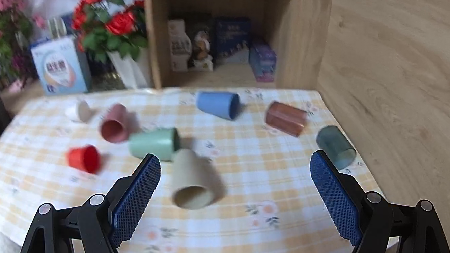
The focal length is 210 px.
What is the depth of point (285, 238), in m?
0.292
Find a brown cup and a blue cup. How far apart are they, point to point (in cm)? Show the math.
Brown cup: at (282, 117), depth ≈ 50.7 cm
Blue cup: at (222, 105), depth ≈ 53.0 cm
Difference across the image ≈ 15.2 cm
Depth difference = 53.0 - 50.7 = 2.3 cm
Distance = √(difference across the image² + depth difference²) = √(15.2² + 2.3²) = 15.4 cm
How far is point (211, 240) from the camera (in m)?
0.291
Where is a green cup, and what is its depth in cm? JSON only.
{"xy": [331, 140], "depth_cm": 42.4}
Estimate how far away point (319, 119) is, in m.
0.577
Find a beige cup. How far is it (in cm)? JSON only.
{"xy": [192, 192], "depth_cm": 35.7}
